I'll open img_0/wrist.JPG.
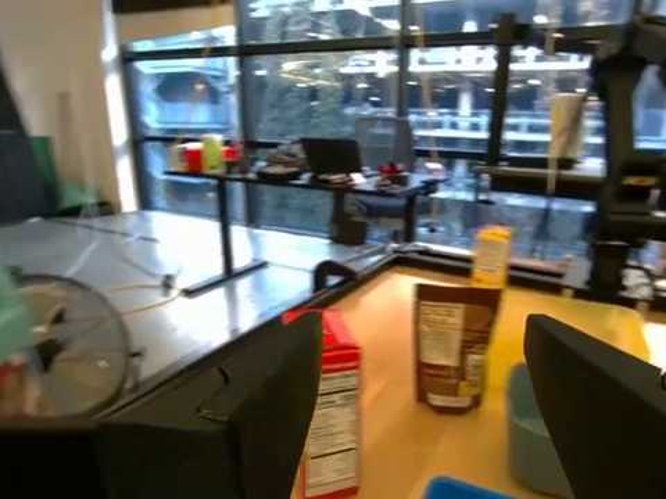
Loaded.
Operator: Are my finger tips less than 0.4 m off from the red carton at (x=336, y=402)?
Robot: Yes
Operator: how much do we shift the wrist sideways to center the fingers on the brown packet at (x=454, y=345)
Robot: Probably 0.056 m to the right.
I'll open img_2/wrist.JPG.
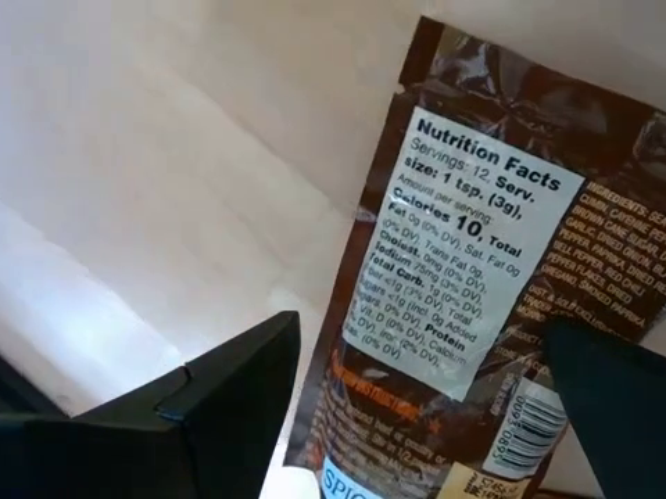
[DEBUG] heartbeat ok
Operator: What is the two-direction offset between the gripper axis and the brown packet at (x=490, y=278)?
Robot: Jog 0.014 m to the right and 0.017 m up.
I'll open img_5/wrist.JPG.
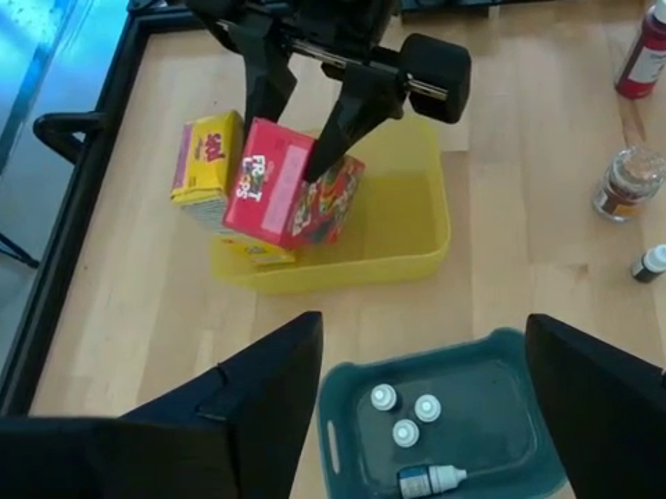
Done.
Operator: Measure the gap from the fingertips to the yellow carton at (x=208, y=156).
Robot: Around 0.246 m, I'd say.
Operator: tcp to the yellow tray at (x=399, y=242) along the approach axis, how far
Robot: That'd be 0.282 m.
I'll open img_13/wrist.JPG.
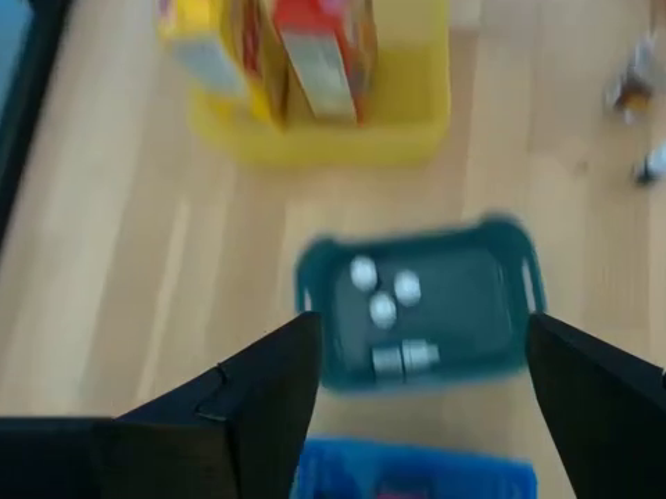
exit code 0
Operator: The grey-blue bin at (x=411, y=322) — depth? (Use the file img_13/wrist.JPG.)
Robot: About 0.335 m.
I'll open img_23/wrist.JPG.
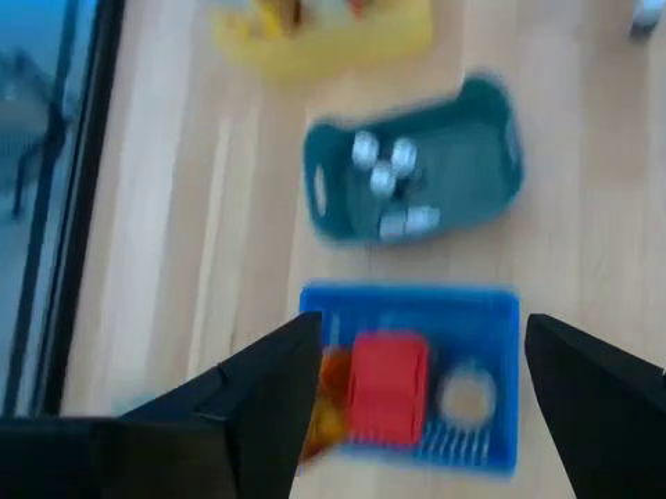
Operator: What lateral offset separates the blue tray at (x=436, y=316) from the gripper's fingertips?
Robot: 0.032 m to the right.
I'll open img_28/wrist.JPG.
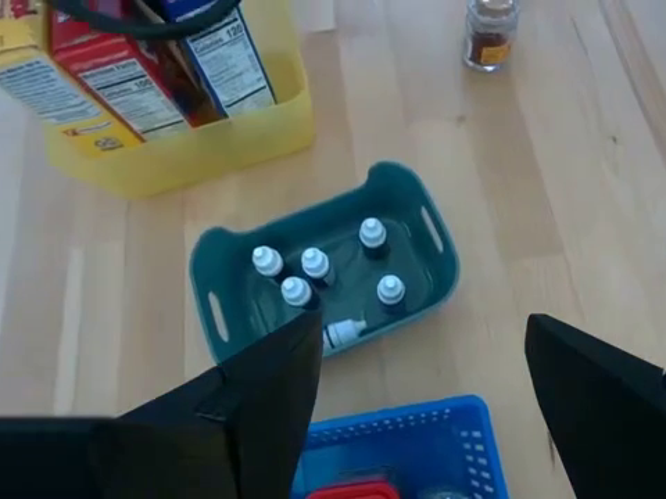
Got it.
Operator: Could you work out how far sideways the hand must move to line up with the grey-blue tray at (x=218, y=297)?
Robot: It's 0.116 m to the left.
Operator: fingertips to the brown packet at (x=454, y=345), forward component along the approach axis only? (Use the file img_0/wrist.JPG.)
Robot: Approximately 0.264 m.
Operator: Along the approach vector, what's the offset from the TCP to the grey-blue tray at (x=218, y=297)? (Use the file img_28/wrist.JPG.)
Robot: 0.166 m from the fingertips.
